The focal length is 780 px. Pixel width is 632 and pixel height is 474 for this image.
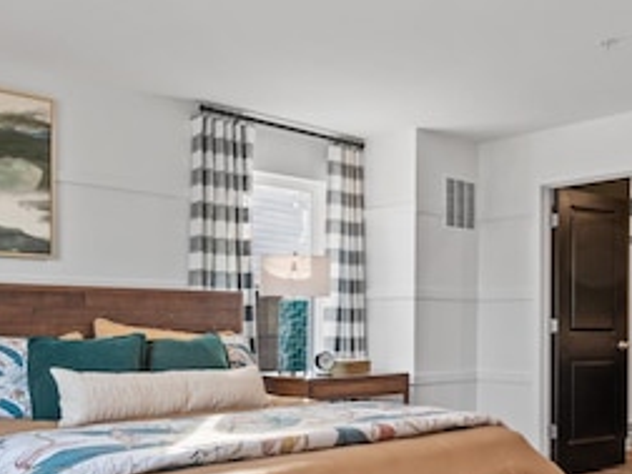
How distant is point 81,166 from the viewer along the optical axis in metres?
4.28

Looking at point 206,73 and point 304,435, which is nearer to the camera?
point 304,435

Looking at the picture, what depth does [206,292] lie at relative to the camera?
14.9 feet

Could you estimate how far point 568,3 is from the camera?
3.35 m

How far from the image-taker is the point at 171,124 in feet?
15.3

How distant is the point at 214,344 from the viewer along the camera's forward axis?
3843 millimetres

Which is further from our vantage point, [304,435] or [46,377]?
[46,377]

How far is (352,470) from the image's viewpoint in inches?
90.9

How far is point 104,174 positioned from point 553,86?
2.54m

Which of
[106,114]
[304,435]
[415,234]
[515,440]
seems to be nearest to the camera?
[304,435]

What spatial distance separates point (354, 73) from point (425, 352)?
1.99 metres

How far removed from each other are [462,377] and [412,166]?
5.01 ft

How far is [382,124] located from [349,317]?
1.31 metres

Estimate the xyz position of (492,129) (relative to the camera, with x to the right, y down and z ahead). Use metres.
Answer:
(1.19, -0.71, 5.37)

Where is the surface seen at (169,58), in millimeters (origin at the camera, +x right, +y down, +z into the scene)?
(-733, -870, 3998)

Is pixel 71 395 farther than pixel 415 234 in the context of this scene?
No

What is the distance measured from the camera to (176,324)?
4.36 meters

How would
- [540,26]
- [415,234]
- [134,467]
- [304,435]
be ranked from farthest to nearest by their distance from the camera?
[415,234]
[540,26]
[304,435]
[134,467]

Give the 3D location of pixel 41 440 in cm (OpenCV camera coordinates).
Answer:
(-87, 64, 239)

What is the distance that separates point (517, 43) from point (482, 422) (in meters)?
1.85

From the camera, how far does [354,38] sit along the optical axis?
3.74 metres

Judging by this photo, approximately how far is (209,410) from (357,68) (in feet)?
6.34

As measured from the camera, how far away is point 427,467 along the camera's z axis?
98.5 inches
